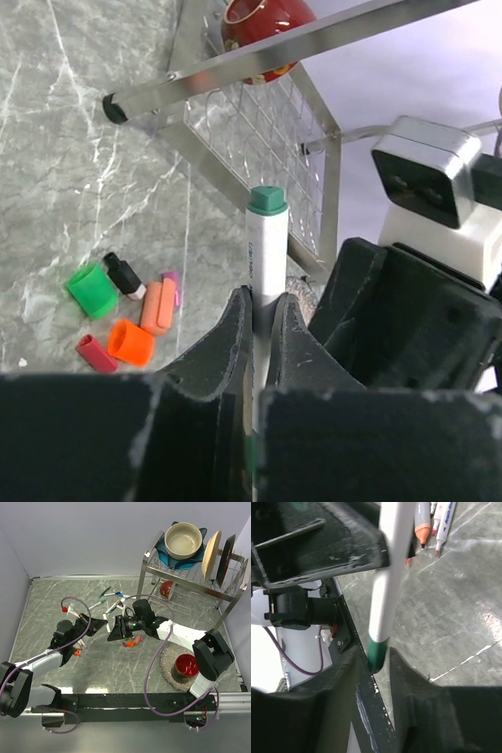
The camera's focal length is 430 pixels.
Measure point (x=19, y=115) to the white marker at (x=264, y=264), straight line.
23.4 cm.
Next: the white marker at (x=264, y=264) or point (x=53, y=108), which is closer to the camera?
The white marker at (x=264, y=264).
Can you see whether point (x=460, y=102) or point (x=19, y=115) is farther from the camera?
Point (x=460, y=102).
At what distance from the camera does point (x=53, y=255) appear?
28.9 cm.
At what distance from the camera does point (x=300, y=89) appear?
67.3 cm.
Under 20 cm from the camera, point (x=127, y=41)? Write 1 for yes and 0 for no.
0
